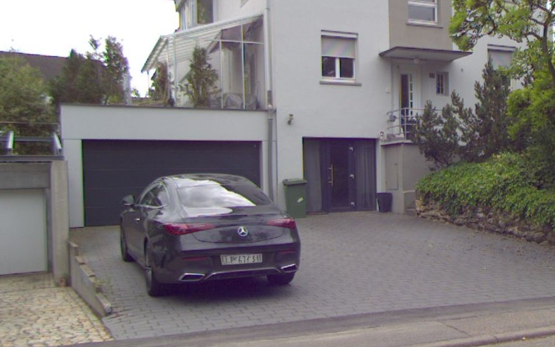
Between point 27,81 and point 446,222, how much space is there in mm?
11125

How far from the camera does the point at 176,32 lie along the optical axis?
1923 centimetres

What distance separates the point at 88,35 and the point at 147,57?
15.1 feet

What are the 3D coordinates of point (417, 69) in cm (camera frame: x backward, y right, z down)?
(-1932, 438, -312)

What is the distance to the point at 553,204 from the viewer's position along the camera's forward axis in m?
11.3

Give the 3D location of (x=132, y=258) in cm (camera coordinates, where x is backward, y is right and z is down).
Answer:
(-1045, -224, 129)

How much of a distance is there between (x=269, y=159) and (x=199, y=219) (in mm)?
10395

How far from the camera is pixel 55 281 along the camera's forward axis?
11836mm

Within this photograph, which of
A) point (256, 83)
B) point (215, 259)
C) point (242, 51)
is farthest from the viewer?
point (242, 51)

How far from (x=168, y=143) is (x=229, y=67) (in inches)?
239

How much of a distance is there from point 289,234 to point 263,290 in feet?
2.33

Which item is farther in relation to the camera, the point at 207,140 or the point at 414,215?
the point at 207,140

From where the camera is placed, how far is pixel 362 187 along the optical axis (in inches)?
746

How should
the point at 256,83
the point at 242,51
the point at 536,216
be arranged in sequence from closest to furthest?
the point at 536,216
the point at 256,83
the point at 242,51

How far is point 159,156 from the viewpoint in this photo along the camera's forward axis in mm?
17197

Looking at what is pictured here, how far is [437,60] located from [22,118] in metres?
11.8

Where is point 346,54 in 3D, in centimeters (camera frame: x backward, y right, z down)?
(-2157, 239, -394)

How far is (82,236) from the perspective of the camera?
42.9 ft

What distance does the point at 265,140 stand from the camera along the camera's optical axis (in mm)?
17639

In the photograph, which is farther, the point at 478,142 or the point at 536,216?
the point at 478,142

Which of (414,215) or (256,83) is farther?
(256,83)

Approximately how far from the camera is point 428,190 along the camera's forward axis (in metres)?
15.9

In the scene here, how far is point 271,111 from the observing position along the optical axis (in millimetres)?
17772
